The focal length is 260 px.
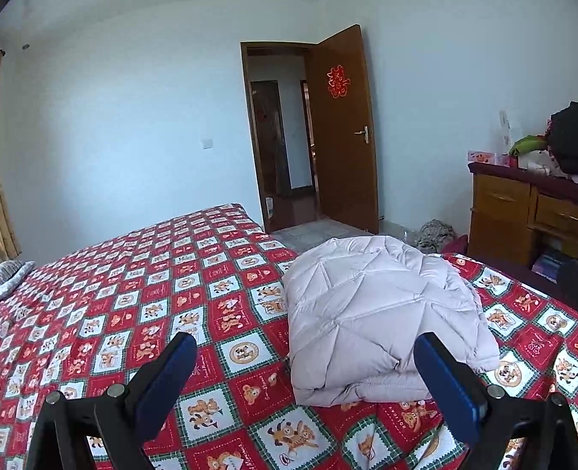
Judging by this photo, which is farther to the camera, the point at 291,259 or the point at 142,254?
the point at 142,254

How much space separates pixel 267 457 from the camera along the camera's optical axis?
0.238m

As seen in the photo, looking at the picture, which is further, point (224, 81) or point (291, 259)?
point (224, 81)

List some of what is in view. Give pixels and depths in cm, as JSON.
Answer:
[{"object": "red checked bedspread", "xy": [140, 306], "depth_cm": 59.9}]

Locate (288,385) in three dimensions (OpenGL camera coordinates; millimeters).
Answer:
(-3, -224, -347)

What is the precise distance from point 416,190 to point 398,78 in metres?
1.074

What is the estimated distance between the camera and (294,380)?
27.5 cm

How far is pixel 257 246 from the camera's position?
0.886 meters

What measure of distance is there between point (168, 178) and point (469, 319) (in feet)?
7.863

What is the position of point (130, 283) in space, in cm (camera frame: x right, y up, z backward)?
(-51.1, -14.3, -72.1)

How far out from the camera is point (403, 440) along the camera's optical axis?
8.21 inches

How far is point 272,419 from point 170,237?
995mm

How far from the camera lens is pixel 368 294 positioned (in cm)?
32.2

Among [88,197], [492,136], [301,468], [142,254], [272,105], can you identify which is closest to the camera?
[301,468]

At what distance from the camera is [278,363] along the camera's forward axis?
1.284 ft

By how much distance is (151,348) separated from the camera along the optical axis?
1.477 ft

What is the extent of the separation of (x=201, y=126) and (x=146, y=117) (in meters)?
0.533

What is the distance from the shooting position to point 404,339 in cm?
24.7
